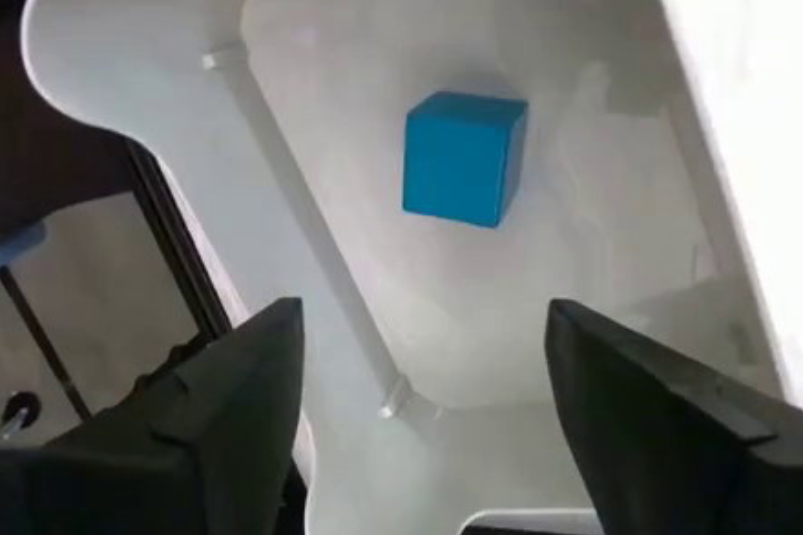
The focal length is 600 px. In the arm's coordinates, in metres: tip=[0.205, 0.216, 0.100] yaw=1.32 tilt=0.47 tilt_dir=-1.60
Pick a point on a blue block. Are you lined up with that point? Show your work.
Blue block: pixel (464, 128)
Spot straight below the gripper: (548, 162)
Gap right in the picture ≈ -0.019 m
Gap up in the picture ≈ 0.017 m
Picture right, in the arm's axes = (cos(yaw), sin(yaw)) = (cos(1.32), sin(1.32)) = (0.248, 0.969)
Picture up, in the arm's axes = (-sin(yaw), cos(yaw)) = (-0.969, 0.248)
Move = gap right · picture right + gap up · picture up = -0.019 · (0.248, 0.969) + 0.017 · (-0.969, 0.248) = (-0.021, -0.014) m
New position = tip + move = (0.205, 0.216) + (-0.021, -0.014) = (0.184, 0.202) m
Distance to move = √((-0.021)² + (-0.014)²) = 0.025 m
Lined up (within 0.02 m)? 0.025 ≥ 0.02, so no
